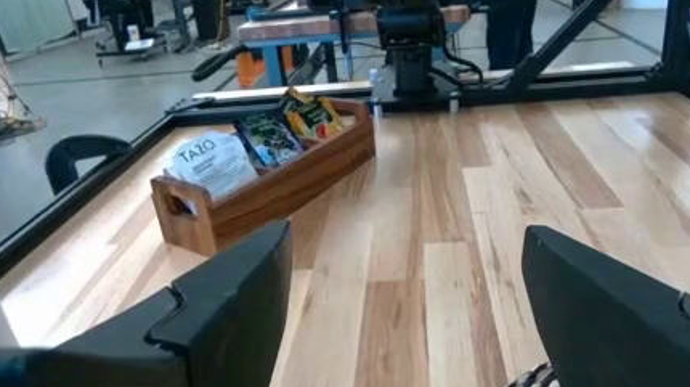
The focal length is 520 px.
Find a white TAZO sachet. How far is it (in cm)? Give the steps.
Position in the image: (212, 164)
Opposite edges: (184, 179), (244, 149)
Size in the image = √((244 − 184)² + (179 − 149)²) = 67 px
Actual size ≈ 6.2 cm
Distance from the camera = focal length × actual size / size in the image = 520 × 6.2 / 67 = 48.1 cm
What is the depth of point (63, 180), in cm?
64.7
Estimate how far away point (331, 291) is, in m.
0.38
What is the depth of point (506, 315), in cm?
33.7
